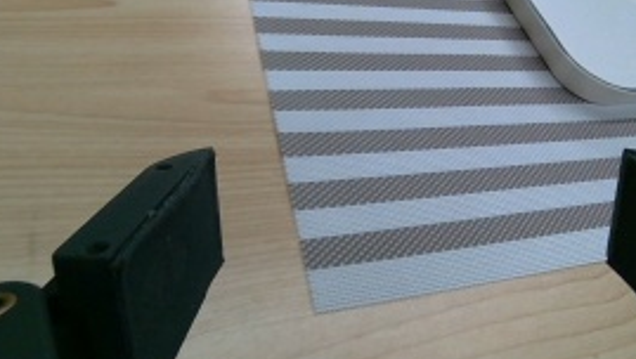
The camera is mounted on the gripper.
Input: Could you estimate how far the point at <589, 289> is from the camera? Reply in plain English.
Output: From the lens, the point at <589, 289> is about 0.192 m away.
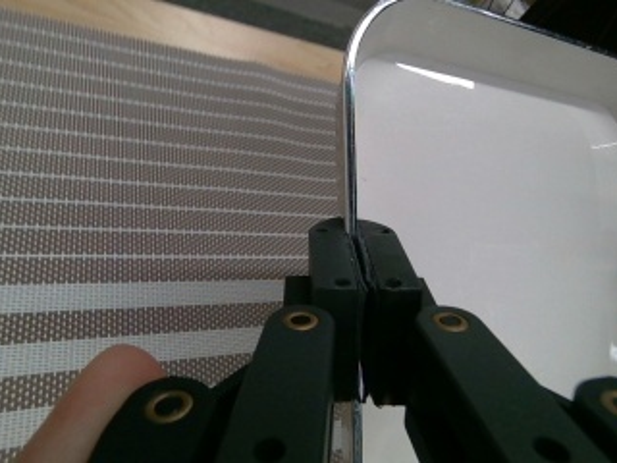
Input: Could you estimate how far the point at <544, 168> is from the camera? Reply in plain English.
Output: From the lens, the point at <544, 168> is about 0.173 m away.
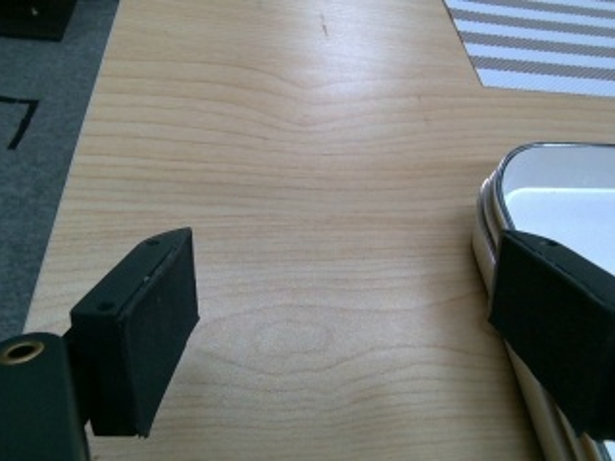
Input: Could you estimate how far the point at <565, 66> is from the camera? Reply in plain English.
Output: From the lens, the point at <565, 66> is about 0.244 m away.
